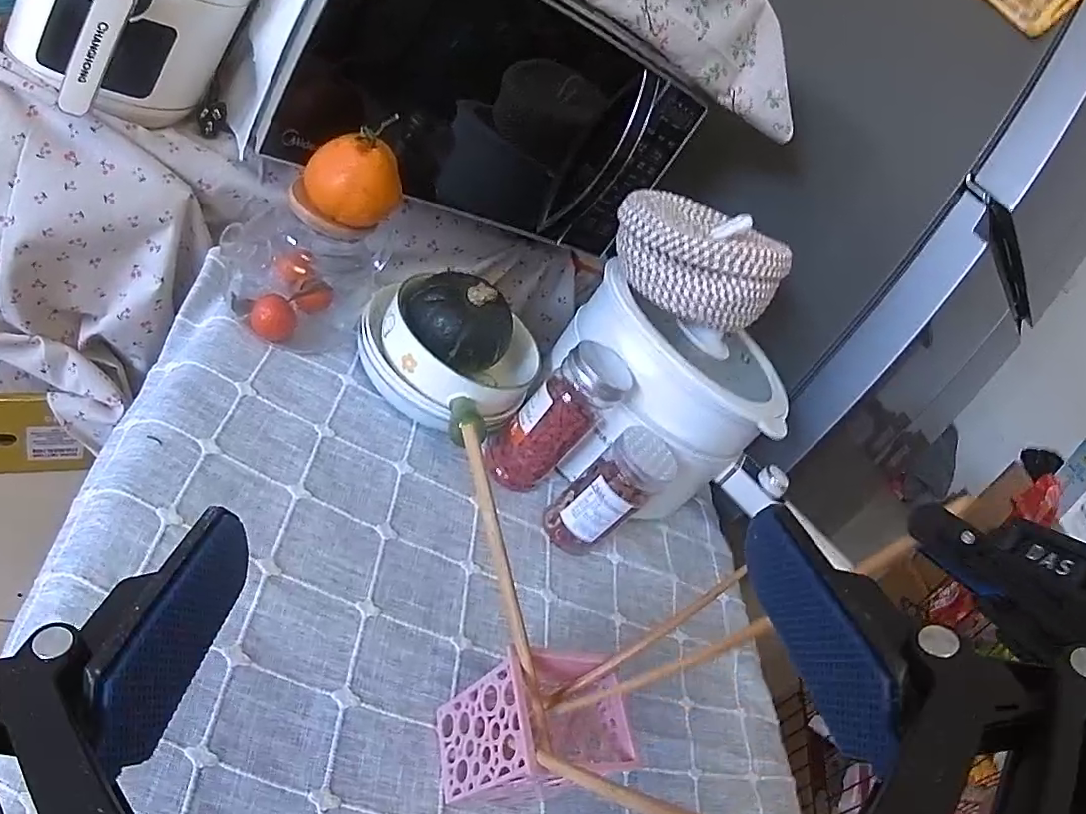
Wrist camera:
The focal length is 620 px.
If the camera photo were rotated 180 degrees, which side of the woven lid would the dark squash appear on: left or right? right
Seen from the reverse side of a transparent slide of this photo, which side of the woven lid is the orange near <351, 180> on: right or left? right
